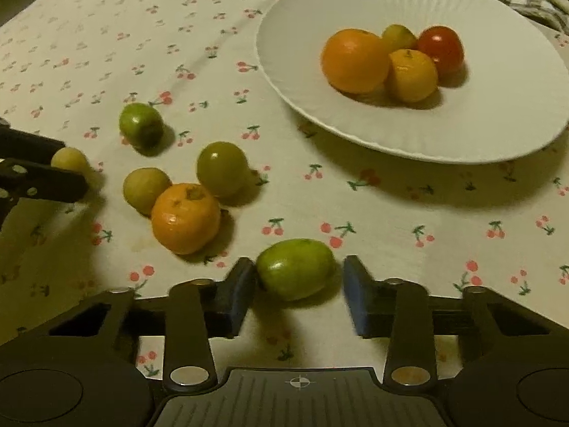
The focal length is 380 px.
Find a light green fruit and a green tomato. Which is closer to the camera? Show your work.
Light green fruit: at (297, 268), depth ≈ 13.7 cm
Green tomato: at (222, 168), depth ≈ 18.5 cm
Compare the depths: 13.7 < 18.5
Answer: light green fruit
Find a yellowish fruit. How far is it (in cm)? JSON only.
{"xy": [145, 189], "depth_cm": 18.3}
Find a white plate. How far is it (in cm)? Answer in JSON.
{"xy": [493, 129], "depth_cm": 19.4}
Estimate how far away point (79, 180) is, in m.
0.18
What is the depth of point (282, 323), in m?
0.16
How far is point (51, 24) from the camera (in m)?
0.35
